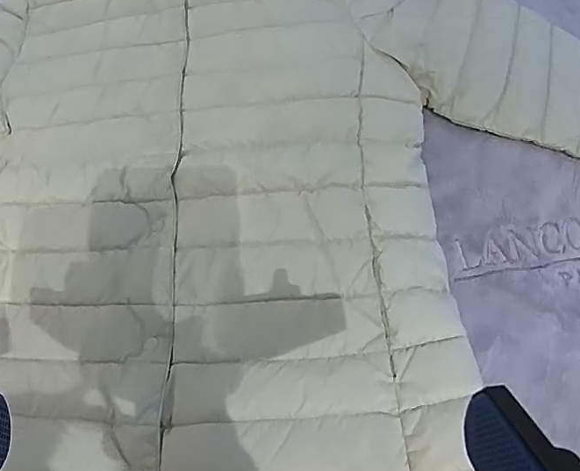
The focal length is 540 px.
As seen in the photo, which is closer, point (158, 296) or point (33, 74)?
point (158, 296)

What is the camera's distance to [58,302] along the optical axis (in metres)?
0.363

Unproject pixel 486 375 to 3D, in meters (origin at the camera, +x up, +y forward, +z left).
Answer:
(-0.096, 0.353, -0.138)

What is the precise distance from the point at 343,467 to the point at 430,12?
389mm

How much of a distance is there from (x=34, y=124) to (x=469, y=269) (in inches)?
15.11

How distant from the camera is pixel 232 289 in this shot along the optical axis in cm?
36.9

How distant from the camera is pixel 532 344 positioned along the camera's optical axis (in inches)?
14.32

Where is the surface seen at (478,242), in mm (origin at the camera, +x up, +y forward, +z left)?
(-5, 408, -148)

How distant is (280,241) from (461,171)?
0.543ft

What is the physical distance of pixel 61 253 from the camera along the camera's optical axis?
0.380 meters

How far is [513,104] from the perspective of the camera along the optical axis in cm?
43.4

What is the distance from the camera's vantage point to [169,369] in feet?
1.121

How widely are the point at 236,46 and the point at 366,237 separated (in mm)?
210

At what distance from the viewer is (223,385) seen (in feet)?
1.093

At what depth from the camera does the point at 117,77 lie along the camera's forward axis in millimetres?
454

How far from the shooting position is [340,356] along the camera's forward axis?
34.2 cm

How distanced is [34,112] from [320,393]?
0.344 meters

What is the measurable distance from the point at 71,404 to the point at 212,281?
0.423 feet

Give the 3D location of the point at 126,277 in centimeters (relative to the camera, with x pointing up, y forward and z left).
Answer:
(-3.0, 37.3, 11.6)
